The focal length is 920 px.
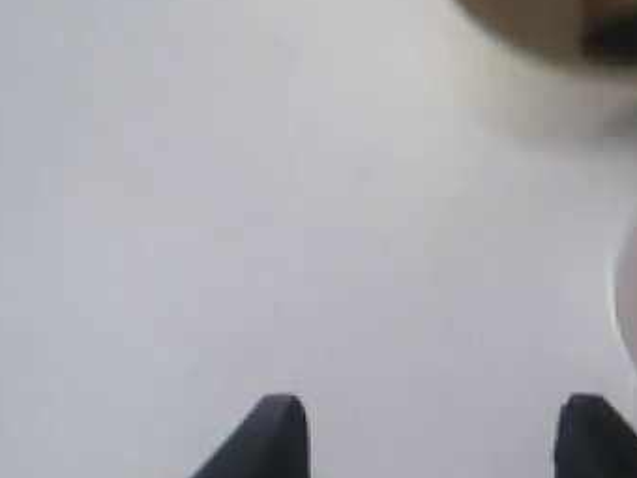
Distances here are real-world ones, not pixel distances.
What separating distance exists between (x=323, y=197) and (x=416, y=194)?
0.037 meters

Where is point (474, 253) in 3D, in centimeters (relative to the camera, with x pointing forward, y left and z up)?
(35.6, -6.1, -0.6)

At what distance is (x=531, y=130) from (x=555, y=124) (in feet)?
0.033

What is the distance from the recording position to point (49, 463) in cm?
36.1

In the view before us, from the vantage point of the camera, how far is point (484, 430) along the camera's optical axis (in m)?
0.349

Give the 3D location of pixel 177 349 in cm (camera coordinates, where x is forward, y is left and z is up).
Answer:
(36.1, 5.3, -4.2)

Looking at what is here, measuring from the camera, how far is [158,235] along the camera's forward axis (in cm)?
36.7

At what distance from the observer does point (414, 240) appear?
14.10 inches

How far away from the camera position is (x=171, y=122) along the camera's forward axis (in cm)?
37.2

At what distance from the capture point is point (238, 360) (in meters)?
0.359

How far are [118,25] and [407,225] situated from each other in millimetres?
141

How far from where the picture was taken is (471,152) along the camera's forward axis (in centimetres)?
36.0

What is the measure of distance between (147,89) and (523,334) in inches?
6.97

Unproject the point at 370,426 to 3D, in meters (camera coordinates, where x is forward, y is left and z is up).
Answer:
(0.352, -0.020, -0.071)

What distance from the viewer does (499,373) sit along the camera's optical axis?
350 mm

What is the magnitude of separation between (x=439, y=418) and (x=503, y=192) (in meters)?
0.091

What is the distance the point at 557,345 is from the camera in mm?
349
